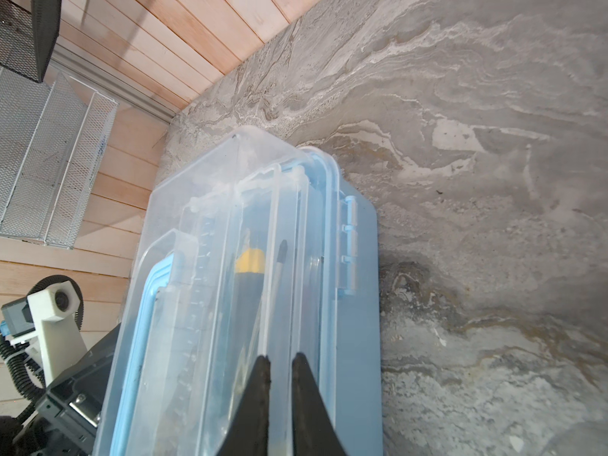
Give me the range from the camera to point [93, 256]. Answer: 23.9 in
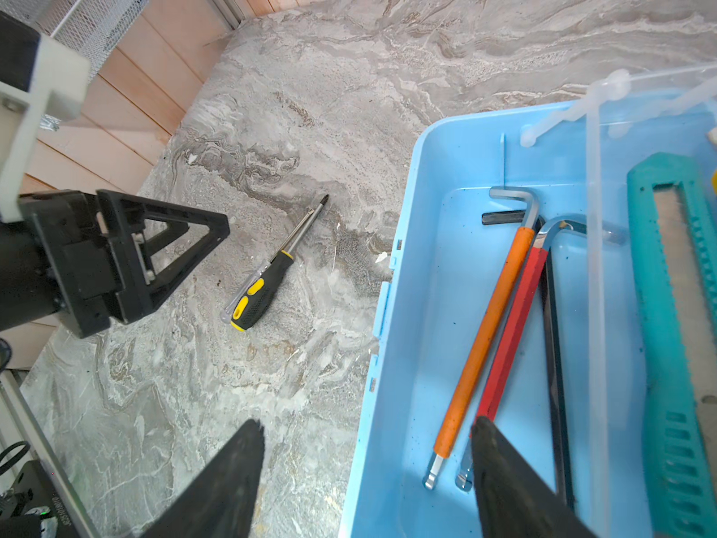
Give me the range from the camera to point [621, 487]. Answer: 6.4 in
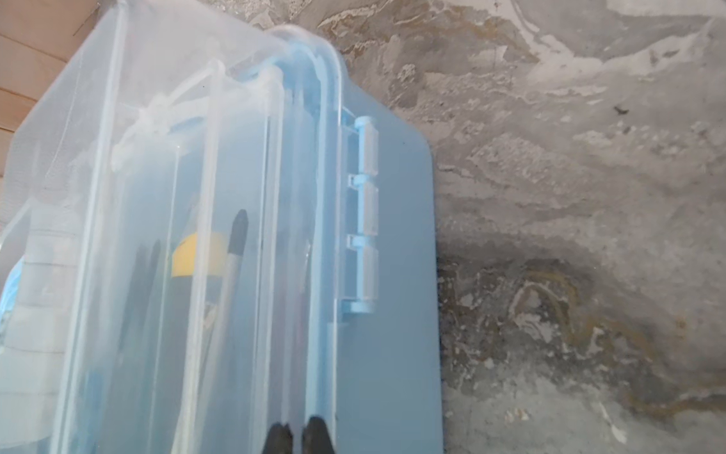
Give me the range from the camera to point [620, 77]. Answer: 5.9 in
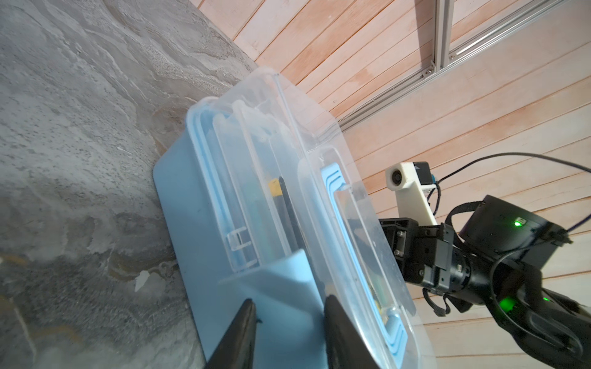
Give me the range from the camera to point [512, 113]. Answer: 21.9 in
